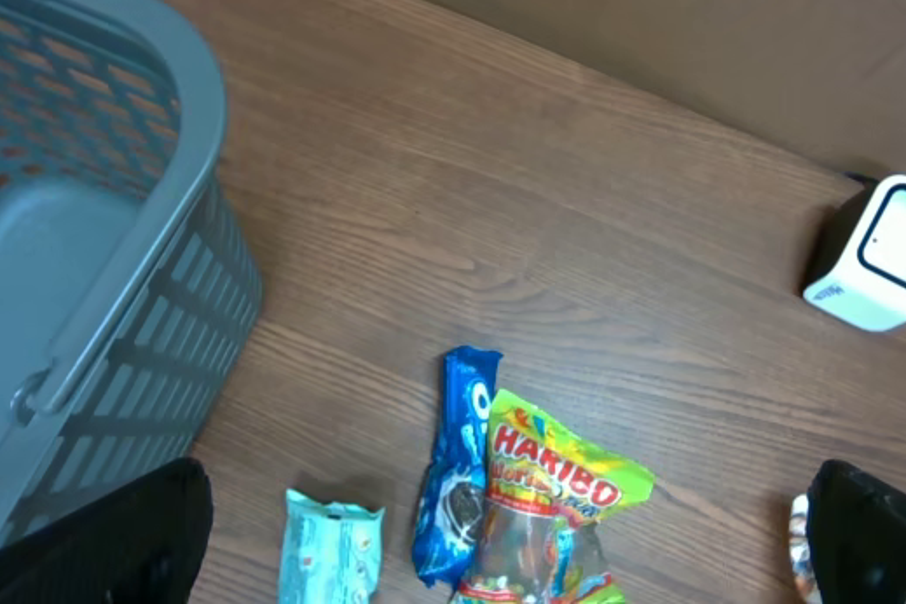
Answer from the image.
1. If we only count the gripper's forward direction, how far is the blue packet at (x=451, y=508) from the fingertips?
0.251 metres
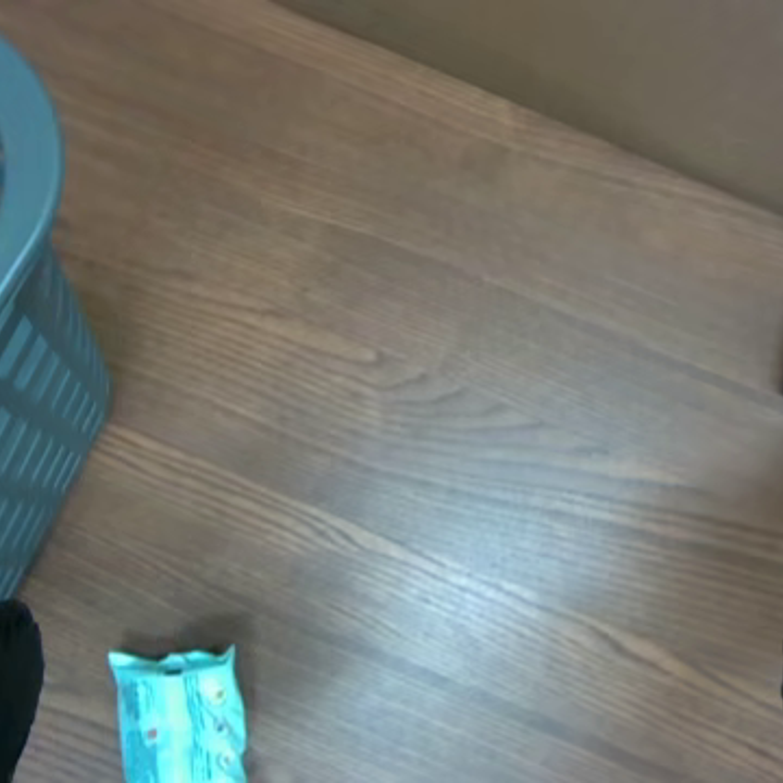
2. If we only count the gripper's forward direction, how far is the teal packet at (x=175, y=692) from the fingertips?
0.222 metres
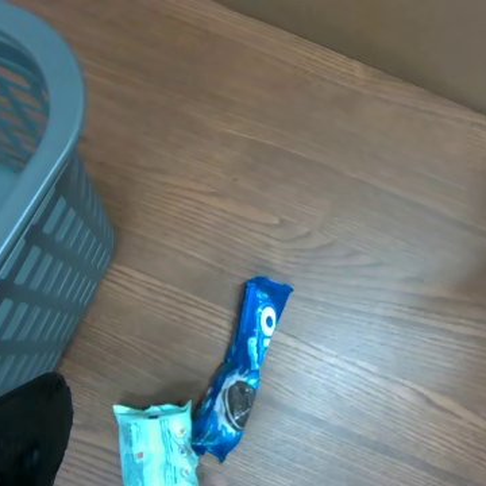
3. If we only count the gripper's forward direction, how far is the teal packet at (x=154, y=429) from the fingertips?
0.222 metres
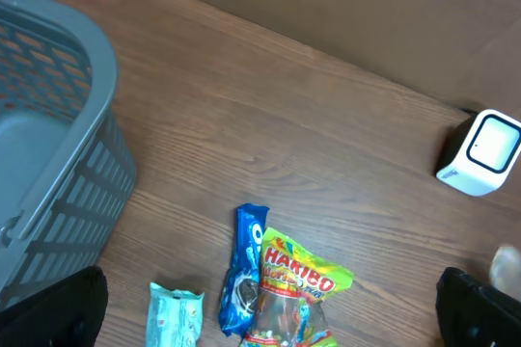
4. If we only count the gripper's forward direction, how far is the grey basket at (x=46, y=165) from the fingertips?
0.131 metres
